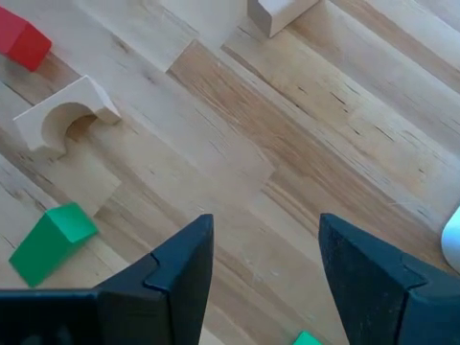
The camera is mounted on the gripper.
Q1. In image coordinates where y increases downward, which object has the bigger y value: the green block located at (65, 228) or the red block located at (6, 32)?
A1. the green block

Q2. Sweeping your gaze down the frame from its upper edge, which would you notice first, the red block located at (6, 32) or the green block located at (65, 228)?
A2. the red block

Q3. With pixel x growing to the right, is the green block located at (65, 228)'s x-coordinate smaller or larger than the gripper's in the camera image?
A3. smaller

